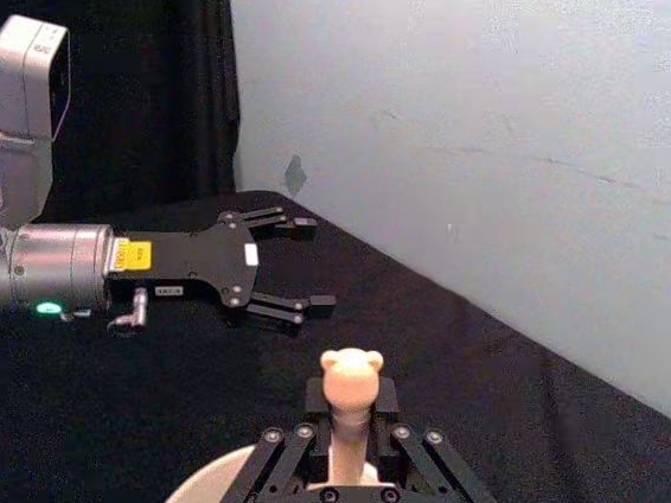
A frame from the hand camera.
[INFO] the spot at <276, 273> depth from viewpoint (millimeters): 573
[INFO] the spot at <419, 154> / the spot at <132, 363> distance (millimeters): 378
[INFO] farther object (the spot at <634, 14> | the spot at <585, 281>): spot at <585, 281>
